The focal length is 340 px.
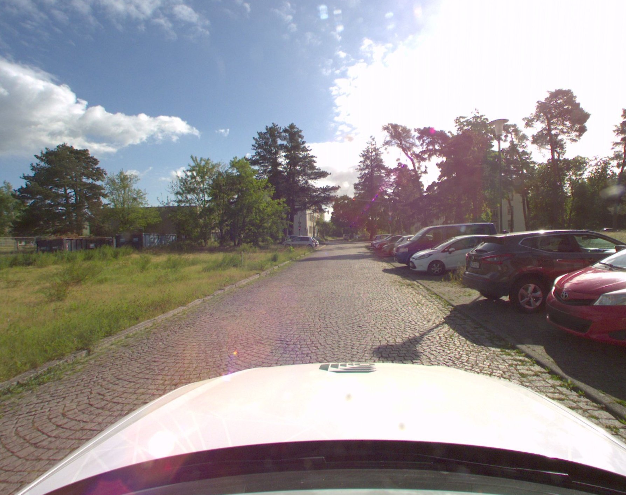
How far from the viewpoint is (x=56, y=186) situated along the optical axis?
200ft

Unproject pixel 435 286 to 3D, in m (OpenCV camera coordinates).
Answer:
(3.74, 1.16, 10.02)

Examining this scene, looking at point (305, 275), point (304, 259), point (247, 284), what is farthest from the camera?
point (304, 259)

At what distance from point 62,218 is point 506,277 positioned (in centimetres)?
6896

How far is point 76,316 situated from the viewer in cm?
696

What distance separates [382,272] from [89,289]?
10269 mm

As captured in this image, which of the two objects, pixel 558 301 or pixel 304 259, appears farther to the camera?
pixel 304 259

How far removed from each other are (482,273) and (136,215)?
225 ft

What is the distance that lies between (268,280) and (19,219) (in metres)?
67.8

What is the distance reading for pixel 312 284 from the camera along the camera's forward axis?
10.8 meters

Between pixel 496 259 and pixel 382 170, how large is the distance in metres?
74.2

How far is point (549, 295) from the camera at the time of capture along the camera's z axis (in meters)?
4.87

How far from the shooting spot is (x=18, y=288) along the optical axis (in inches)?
474

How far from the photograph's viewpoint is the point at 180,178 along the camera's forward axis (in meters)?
37.0

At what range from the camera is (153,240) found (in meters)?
33.8

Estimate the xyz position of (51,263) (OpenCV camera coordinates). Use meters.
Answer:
(-14.00, 0.83, 19.78)

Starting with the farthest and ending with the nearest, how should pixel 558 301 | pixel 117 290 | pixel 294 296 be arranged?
pixel 117 290
pixel 294 296
pixel 558 301

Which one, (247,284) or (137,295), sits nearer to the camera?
(137,295)

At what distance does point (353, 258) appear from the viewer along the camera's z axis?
2222 centimetres

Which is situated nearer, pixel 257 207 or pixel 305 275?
pixel 305 275

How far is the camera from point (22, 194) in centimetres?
5923

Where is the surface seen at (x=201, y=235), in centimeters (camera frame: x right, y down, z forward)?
(-1131, -128, 3614)

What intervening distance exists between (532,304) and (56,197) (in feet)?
235
